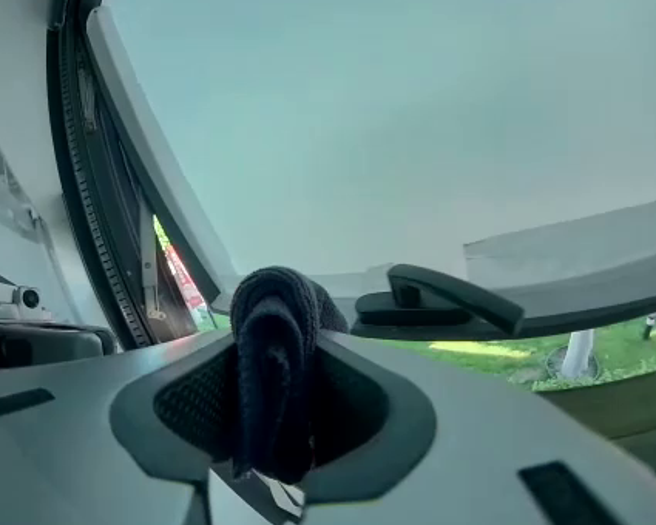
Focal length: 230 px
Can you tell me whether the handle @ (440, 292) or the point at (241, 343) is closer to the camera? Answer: The point at (241, 343).
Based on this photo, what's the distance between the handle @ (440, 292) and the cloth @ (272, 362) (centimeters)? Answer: 14.4 centimeters.
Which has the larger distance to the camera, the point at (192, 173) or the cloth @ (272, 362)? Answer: The point at (192, 173).
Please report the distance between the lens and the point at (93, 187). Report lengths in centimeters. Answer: 26.6 centimeters.
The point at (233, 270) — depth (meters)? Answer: 0.413 meters.
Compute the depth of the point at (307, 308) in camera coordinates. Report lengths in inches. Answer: 3.5 inches.
